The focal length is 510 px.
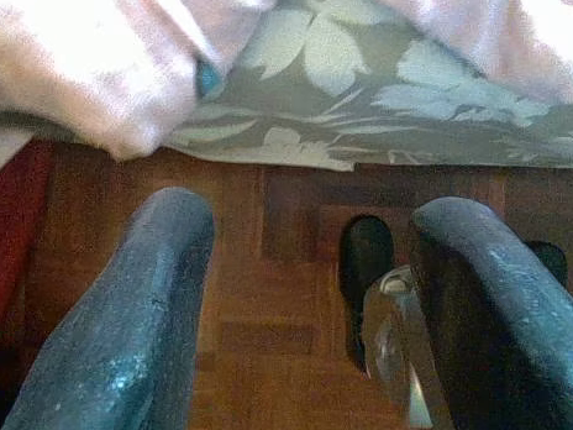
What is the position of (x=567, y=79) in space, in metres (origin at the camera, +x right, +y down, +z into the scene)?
(0.134, -0.064, 0.233)

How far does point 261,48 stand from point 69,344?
20.6cm

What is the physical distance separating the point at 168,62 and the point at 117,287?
156 millimetres

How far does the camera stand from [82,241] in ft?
2.222

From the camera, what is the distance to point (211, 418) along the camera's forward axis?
706mm

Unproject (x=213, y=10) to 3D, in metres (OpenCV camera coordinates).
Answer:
(-0.030, -0.083, 0.198)

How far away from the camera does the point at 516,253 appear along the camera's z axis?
0.075m

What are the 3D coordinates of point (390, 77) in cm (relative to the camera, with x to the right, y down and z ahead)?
(5.5, -7.2, 25.6)

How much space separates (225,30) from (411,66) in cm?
9.9

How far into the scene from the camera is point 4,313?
2.035 feet

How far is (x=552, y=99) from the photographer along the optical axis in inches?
9.54

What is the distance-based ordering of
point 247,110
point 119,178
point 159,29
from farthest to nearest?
point 119,178 > point 247,110 > point 159,29

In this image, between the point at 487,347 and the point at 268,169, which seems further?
the point at 268,169

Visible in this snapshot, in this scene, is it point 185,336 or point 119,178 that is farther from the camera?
point 119,178

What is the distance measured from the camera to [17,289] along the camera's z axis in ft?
2.169

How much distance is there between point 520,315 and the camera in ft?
0.211

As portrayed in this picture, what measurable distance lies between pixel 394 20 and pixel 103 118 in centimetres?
13.9

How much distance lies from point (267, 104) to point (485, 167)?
18.98 inches

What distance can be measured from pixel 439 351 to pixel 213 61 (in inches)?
6.43

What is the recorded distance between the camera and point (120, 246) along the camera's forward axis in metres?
0.080

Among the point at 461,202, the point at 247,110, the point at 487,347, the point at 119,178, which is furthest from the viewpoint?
the point at 119,178

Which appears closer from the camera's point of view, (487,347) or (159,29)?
(487,347)

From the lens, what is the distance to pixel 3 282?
0.582 metres
